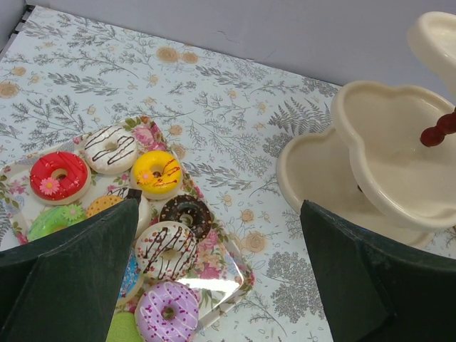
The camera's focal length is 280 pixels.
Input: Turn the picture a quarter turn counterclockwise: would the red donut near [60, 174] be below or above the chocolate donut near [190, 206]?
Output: below
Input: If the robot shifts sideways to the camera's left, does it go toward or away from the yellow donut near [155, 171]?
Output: toward
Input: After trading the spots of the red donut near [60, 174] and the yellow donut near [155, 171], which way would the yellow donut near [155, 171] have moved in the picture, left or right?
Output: left
